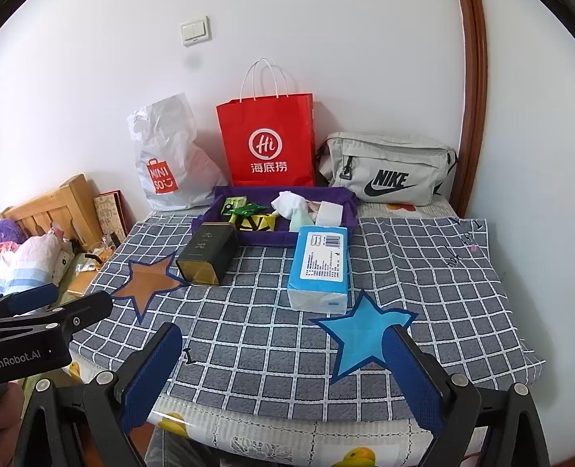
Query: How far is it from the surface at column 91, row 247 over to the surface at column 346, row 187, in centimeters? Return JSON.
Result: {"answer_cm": 110.1}
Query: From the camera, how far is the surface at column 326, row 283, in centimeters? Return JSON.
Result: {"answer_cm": 35.9}
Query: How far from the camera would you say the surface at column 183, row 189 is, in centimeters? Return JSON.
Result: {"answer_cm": 62.5}
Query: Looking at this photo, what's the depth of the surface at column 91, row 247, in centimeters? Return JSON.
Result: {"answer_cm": 90.3}
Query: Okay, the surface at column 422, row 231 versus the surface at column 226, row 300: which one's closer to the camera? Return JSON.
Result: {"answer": "surface at column 226, row 300"}
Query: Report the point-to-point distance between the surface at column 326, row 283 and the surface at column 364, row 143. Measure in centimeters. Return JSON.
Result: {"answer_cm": 40.4}
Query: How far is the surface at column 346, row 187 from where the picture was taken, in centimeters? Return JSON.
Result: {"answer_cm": 63.6}
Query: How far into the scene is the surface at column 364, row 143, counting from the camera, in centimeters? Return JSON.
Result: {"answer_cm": 58.8}
